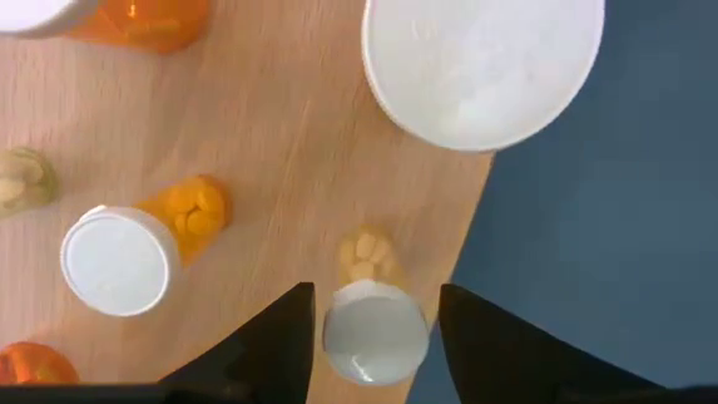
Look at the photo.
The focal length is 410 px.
Input: How far from the camera would you say the small pale bottle at (x=374, y=331) is?
Options: 10 cm | 6 cm | 4 cm
Output: 10 cm
